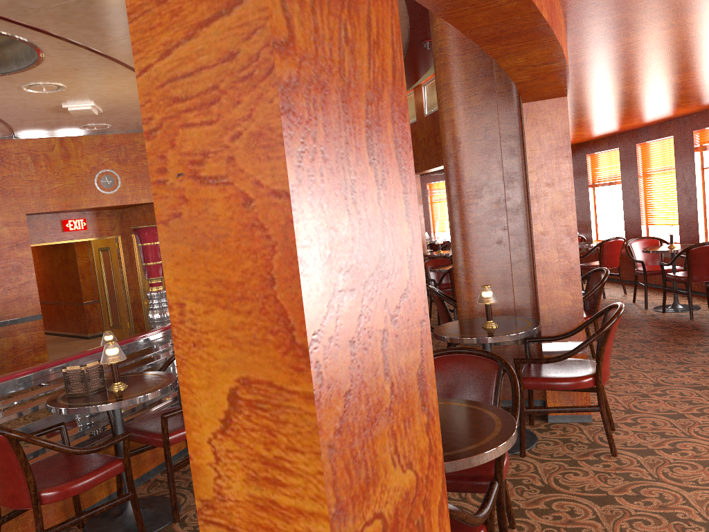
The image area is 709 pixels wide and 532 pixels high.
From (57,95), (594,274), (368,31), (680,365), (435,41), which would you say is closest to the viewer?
(368,31)

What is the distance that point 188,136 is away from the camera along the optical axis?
85 centimetres

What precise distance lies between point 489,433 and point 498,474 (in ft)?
1.13

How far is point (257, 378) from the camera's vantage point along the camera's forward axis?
2.77 ft

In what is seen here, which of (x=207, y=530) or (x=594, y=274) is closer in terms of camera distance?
(x=207, y=530)

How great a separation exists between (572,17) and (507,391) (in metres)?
2.57

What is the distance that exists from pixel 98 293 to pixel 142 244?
4.99m

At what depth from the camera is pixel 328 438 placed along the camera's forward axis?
0.81 m

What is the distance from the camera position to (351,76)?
89 centimetres

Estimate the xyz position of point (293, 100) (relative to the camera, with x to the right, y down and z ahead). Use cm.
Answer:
(-8, -22, 78)

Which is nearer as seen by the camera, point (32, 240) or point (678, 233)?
point (678, 233)

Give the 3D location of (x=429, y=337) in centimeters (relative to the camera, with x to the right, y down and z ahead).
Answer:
(13, 11, 107)

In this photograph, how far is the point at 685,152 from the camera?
305 inches

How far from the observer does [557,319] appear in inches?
154

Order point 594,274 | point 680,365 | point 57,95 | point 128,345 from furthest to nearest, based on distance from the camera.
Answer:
point 57,95
point 594,274
point 680,365
point 128,345

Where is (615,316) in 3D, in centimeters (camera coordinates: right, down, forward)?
(141, 22, 331)

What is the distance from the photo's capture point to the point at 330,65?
85 cm

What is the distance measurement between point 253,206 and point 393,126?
31cm

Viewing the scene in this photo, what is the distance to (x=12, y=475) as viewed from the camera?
2.58 metres

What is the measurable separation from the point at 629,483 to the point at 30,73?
618 centimetres

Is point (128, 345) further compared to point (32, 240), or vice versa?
point (32, 240)

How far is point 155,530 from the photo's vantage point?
3110 millimetres

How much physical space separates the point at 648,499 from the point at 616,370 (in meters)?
2.23
